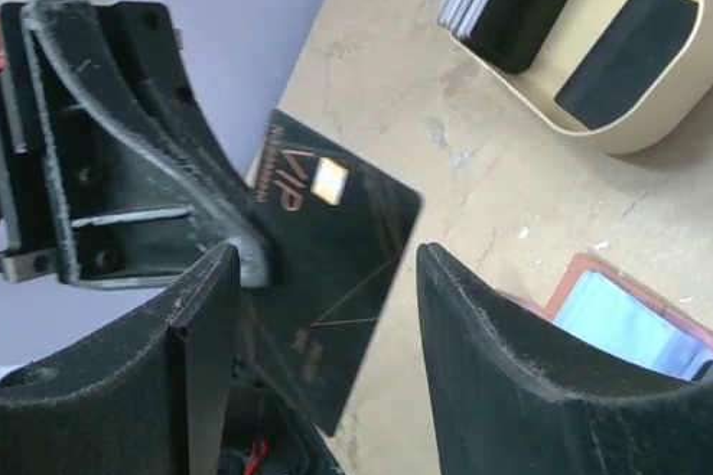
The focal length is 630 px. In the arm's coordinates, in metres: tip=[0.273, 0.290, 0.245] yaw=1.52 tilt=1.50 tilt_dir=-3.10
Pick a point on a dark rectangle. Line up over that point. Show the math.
Dark rectangle: pixel (647, 35)
Going straight down, the gripper lands at: (391, 275)
Gap right in the picture ≈ 0.012 m
Gap up in the picture ≈ 0.193 m
Picture right, in the arm's axes = (cos(yaw), sin(yaw)) = (cos(1.52), sin(1.52)) = (0.051, 0.999)
Picture up, in the arm's axes = (-sin(yaw), cos(yaw)) = (-0.999, 0.051)
Move = gap right * picture right + gap up * picture up = 0.012 * (0.051, 0.999) + 0.193 * (-0.999, 0.051) = (-0.192, 0.022) m
Goal = tip + move = (0.273, 0.290) + (-0.192, 0.022) = (0.081, 0.312) m
Length of the move = sqrt((-0.192)^2 + 0.022^2) = 0.193 m
Lined up to begin with (within 0.02 m)? 0.193 >= 0.02, so no
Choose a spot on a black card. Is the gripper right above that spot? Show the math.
Black card: pixel (337, 210)
Going straight down, the gripper lands at: (391, 275)
Gap right in the picture ≈ -0.008 m
Gap up in the picture ≈ 0.019 m
Picture right, in the arm's axes = (cos(yaw), sin(yaw)) = (cos(1.52), sin(1.52)) = (0.051, 0.999)
Picture up, in the arm's axes = (-sin(yaw), cos(yaw)) = (-0.999, 0.051)
Move = gap right * picture right + gap up * picture up = -0.008 * (0.051, 0.999) + 0.019 * (-0.999, 0.051) = (-0.019, -0.007) m
Goal = tip + move = (0.273, 0.290) + (-0.019, -0.007) = (0.254, 0.283) m
Length of the move = sqrt((-0.019)^2 + (-0.007)^2) = 0.02025 m
Lined up (within 0.02 m)? 0.02025 >= 0.02, so no
